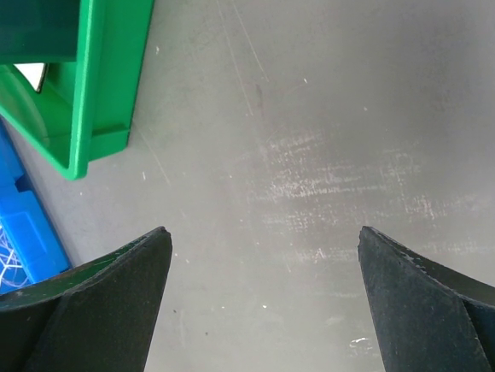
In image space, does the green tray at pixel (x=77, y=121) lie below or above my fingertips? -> above
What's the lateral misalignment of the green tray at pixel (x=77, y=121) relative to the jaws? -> left: 14.9 centimeters
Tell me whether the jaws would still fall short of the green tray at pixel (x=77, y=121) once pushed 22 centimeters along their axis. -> no
